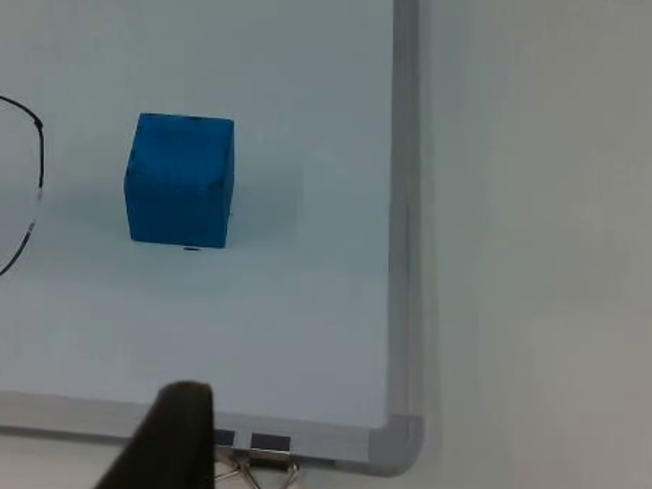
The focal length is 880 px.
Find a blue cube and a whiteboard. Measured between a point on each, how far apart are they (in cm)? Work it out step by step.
Blue cube: pixel (181, 166), depth ≈ 43.2 cm
Whiteboard: pixel (38, 319), depth ≈ 43.9 cm
Difference in the image plane ≈ 10.3 cm
Depth difference = 43.9 - 43.2 = 0.7 cm
Distance = √(difference in the image plane² + depth difference²) = √(10.3² + 0.7²) = 10.3 cm
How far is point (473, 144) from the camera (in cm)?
52.1
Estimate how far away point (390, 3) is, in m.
0.59
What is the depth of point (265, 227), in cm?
47.4
